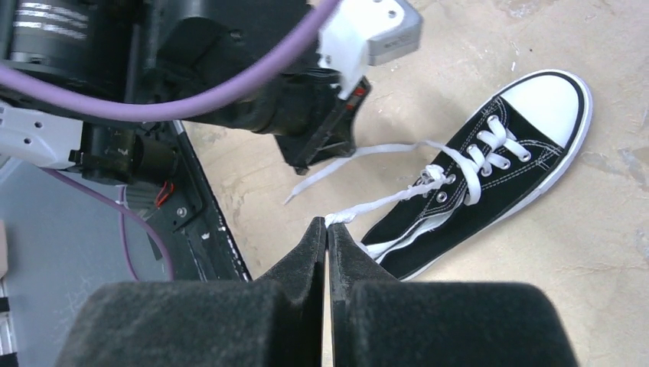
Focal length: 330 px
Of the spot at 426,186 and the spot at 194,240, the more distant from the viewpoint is the spot at 194,240.
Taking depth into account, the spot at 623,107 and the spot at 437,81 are 16.2 centimeters apart.
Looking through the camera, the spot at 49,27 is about 14.9 centimeters away.
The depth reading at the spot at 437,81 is 35.4 centimeters.
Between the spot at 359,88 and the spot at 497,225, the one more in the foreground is the spot at 359,88.
